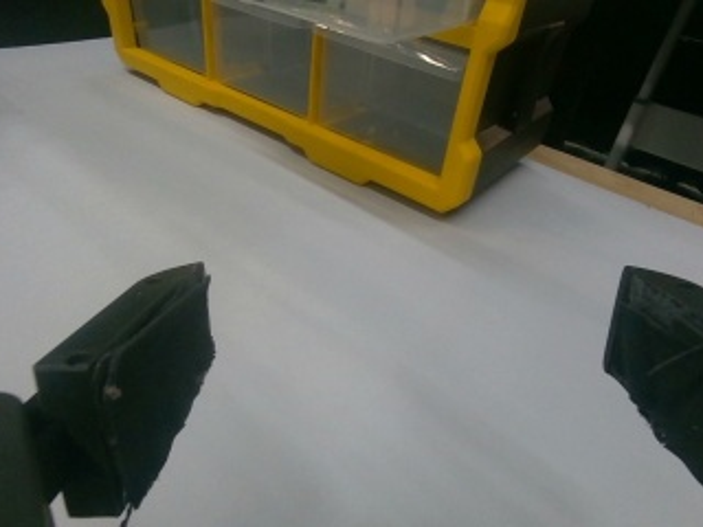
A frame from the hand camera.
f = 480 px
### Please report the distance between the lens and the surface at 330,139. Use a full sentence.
The camera is separated from the surface at 330,139 by 34.8 cm.

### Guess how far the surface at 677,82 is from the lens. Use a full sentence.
The depth of the surface at 677,82 is 138.1 cm.

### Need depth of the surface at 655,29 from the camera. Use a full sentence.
From where the picture was taken, the surface at 655,29 is about 135.5 cm away.

